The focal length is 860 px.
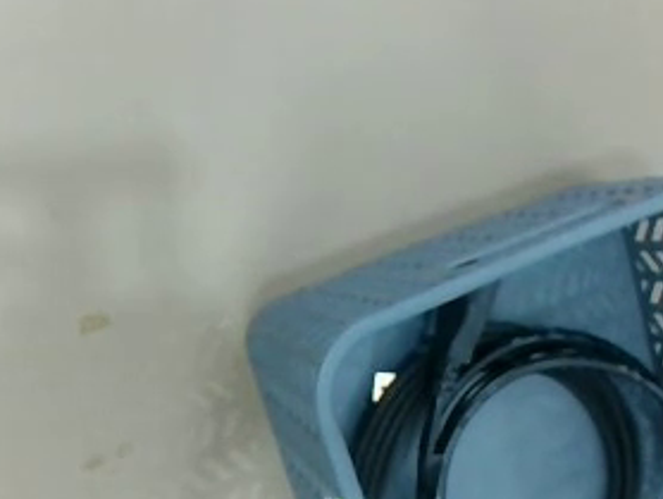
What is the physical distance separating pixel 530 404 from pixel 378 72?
0.179 meters

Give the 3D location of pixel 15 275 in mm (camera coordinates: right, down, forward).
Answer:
(-129, 10, 336)

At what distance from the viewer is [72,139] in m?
0.341

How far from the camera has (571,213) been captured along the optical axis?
1.039 ft

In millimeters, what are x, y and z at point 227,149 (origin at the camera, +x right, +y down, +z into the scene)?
(-44, -42, 361)

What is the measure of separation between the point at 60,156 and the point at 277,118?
93mm

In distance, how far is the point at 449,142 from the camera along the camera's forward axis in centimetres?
39.4

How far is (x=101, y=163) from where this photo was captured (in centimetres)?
34.4

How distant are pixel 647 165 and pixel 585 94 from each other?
5.3 centimetres

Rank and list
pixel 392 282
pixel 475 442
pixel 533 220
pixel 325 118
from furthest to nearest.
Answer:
1. pixel 475 442
2. pixel 325 118
3. pixel 533 220
4. pixel 392 282

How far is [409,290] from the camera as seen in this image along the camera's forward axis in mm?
276

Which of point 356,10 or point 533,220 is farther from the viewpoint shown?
point 356,10

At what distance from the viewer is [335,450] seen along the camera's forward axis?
0.253 m

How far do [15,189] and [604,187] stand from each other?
0.847ft

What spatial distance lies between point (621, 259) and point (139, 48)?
262mm

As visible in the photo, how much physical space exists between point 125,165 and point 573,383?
0.799ft

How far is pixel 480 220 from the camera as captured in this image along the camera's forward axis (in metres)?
0.400

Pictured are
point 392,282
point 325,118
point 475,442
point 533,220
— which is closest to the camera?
point 392,282

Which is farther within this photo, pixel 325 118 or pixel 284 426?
pixel 325 118

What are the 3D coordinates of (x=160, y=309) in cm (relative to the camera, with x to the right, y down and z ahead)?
(-7.1, 2.5, 35.5)

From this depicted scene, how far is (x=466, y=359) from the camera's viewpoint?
1.237 feet

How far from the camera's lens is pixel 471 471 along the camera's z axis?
1.343 feet

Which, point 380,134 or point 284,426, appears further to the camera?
point 380,134
